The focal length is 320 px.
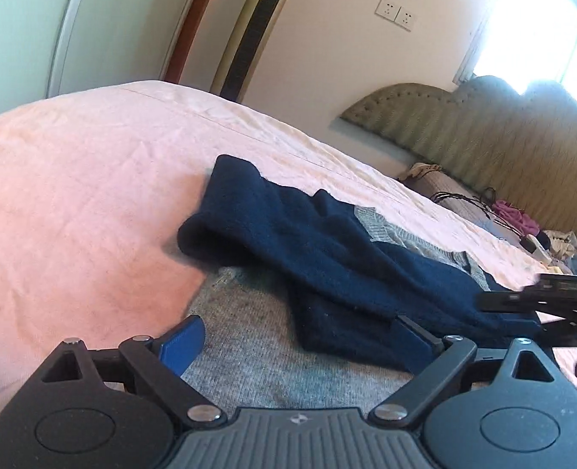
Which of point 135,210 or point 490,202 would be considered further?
point 490,202

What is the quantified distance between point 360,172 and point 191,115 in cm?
26.3

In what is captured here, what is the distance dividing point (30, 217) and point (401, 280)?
0.248m

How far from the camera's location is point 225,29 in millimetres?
1082

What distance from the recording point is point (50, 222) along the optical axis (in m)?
0.144

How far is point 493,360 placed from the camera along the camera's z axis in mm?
76

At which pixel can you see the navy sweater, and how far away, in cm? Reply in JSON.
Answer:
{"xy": [345, 266], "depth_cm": 20.9}

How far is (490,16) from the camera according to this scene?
93.6 centimetres

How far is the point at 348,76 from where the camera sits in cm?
114.9

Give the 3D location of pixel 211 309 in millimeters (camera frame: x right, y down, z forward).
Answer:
(-37, 36, 146)

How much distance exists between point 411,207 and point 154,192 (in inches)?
14.18

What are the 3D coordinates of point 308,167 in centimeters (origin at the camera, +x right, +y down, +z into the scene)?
(2.5, -8.4, 39.1)

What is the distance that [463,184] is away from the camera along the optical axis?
1.291 meters

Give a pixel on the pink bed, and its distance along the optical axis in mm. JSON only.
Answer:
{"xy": [69, 198], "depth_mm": 166}

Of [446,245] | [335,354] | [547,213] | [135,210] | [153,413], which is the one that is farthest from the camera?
[547,213]

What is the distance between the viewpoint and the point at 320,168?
0.407m

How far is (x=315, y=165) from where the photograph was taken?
0.407 m

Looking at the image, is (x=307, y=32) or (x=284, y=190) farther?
(x=307, y=32)

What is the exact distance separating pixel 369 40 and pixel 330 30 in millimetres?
161
